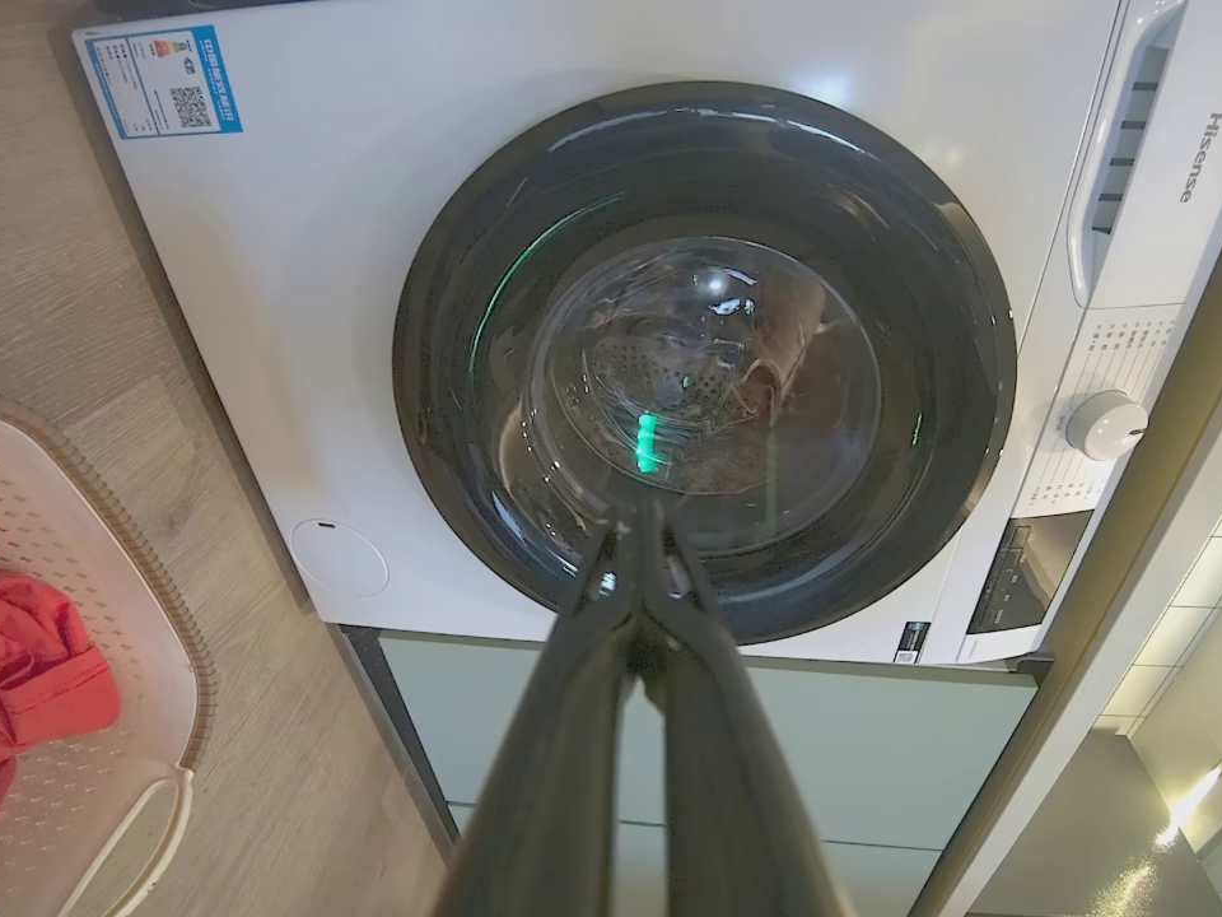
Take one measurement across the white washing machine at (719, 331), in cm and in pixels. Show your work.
Real size: about 78.1 cm
Endpoints: (192, 331), (1181, 331)
Size in the image = 1181 - 192 = 989 px
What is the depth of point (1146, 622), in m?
0.55
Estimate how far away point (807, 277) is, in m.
0.44
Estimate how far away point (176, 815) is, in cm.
37.6
